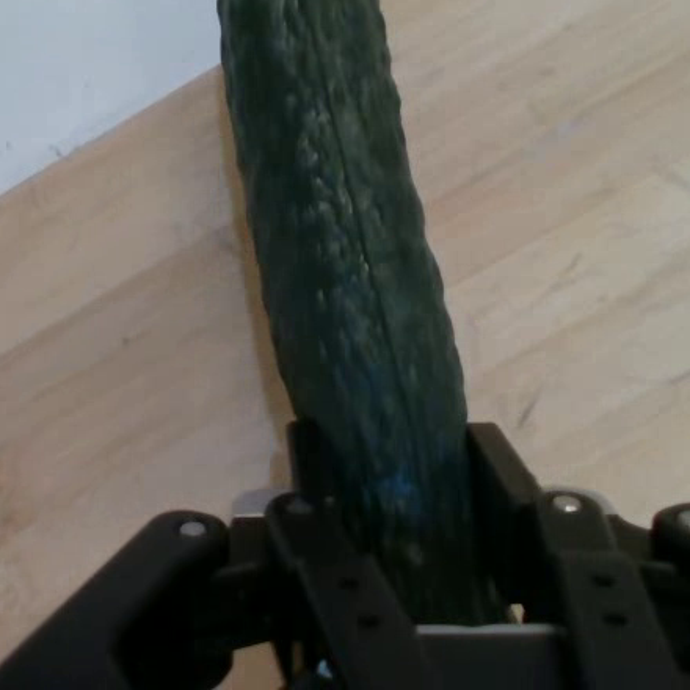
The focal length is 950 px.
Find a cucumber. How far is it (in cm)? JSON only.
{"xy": [345, 250], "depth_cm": 17.2}
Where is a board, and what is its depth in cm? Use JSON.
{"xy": [30, 392], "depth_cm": 27.8}
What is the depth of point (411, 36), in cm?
28.1
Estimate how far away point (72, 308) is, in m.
0.281
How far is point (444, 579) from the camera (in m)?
0.161
